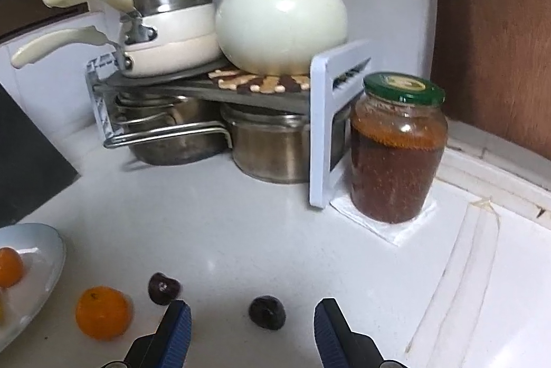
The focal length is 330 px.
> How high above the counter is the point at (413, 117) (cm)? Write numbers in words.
Twelve centimetres.
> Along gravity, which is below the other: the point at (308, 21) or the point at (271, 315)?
The point at (271, 315).
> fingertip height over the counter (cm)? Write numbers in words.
Twelve centimetres.
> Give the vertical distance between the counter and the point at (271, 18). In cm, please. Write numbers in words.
Twenty centimetres.
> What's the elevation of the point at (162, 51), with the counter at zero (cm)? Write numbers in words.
Seventeen centimetres.
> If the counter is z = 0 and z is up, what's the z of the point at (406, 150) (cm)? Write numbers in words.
Ten centimetres.
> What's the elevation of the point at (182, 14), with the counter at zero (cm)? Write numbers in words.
Twenty-one centimetres.
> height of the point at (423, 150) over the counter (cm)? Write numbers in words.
Ten centimetres.
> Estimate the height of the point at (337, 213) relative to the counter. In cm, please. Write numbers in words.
Zero centimetres.
